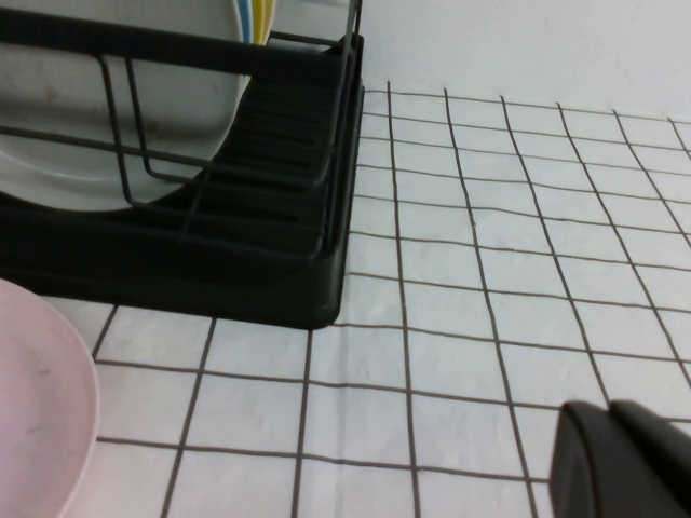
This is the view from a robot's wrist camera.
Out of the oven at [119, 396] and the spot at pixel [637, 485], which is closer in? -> I don't see an oven.
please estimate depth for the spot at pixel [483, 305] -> 402 millimetres.
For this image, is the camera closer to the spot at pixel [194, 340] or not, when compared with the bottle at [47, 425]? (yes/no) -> There isn't a bottle in this view.
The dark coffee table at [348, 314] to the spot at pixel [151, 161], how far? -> I don't see any dark coffee table in this image.
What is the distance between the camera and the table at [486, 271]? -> 428 millimetres.
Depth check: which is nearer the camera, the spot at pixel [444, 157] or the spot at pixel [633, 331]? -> The spot at pixel [633, 331].
